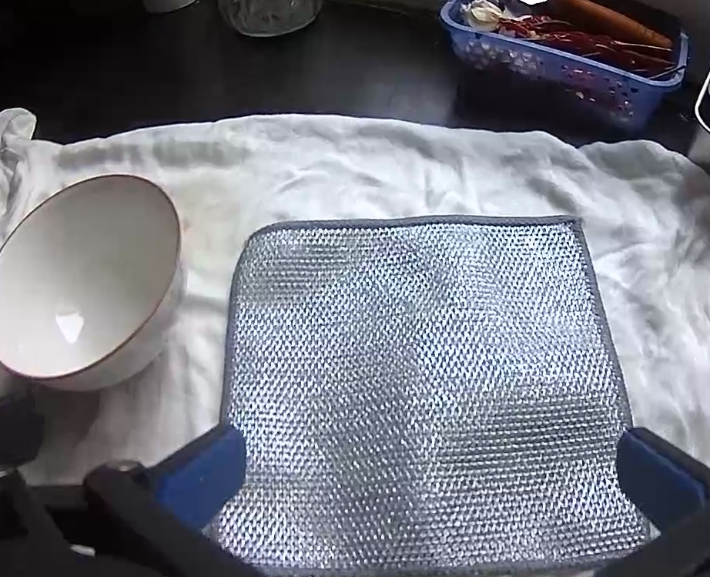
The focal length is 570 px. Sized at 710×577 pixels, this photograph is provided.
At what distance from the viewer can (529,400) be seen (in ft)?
0.807

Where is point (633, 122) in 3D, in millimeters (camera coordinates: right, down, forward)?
(179, -110, 332)

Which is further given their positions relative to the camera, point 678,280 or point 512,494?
point 678,280

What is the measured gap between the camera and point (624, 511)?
0.689ft

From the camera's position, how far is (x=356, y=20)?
1.469ft

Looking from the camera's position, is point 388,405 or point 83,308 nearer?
point 388,405

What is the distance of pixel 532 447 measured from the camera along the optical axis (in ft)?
0.768

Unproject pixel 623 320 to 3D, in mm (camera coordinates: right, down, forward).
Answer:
(133, 16, 264)

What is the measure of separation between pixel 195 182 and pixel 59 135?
6.09 inches

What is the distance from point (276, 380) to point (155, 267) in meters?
0.082

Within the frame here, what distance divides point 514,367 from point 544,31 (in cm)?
24.9

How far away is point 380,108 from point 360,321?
0.168 metres

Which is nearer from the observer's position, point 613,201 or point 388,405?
point 388,405

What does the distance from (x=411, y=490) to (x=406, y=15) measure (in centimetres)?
38.1

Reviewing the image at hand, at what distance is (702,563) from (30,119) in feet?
1.684

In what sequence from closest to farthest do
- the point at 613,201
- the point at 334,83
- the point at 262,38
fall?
the point at 613,201
the point at 334,83
the point at 262,38

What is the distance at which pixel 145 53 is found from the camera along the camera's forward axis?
0.454 meters

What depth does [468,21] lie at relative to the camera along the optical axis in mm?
358

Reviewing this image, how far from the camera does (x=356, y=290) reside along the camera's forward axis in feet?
0.961

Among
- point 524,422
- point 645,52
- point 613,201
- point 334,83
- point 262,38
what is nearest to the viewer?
point 524,422

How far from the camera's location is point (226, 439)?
12.1 centimetres

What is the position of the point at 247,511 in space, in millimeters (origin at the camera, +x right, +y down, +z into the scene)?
(-49, 97, 236)

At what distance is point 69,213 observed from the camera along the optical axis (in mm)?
275
